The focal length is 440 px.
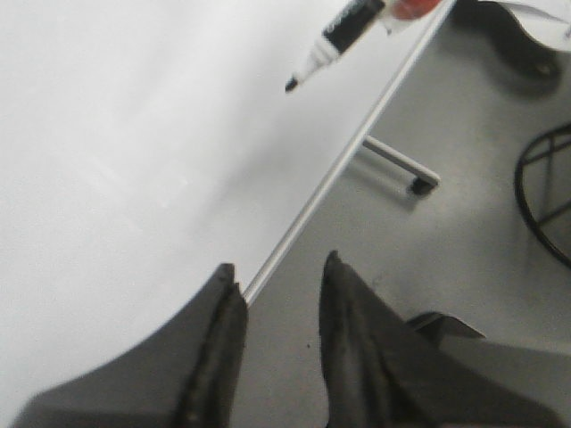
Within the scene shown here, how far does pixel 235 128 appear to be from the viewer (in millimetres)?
354

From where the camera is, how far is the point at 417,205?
130.5 cm

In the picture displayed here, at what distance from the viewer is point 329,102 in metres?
0.430

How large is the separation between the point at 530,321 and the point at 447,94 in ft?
2.499

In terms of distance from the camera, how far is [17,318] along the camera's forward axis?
26.8cm

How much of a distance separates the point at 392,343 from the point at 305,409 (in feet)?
3.491

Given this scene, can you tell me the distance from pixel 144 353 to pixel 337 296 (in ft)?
0.165

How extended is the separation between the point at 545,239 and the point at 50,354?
1.347 meters

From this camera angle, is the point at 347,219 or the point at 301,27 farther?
the point at 347,219

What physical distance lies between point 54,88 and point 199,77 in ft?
0.324

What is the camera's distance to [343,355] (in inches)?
3.82

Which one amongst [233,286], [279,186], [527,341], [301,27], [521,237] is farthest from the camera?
[521,237]

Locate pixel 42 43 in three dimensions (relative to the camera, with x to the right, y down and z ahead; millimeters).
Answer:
(-136, -84, 246)

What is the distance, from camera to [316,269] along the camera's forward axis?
47.09 inches

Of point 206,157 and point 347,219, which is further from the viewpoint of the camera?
point 347,219

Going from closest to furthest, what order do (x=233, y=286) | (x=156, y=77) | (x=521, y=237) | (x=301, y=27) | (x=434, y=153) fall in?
(x=233, y=286), (x=156, y=77), (x=301, y=27), (x=521, y=237), (x=434, y=153)

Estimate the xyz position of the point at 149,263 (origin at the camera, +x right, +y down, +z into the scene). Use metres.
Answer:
(-0.102, 0.051, 0.326)

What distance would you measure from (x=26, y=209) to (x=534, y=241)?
4.428ft

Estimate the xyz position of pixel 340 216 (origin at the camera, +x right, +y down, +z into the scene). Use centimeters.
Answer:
(15.8, 6.4, 127.3)

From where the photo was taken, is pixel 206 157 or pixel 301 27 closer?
pixel 206 157

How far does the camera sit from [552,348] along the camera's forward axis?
1140 millimetres

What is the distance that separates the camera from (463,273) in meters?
1.224

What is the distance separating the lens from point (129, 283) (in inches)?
12.51
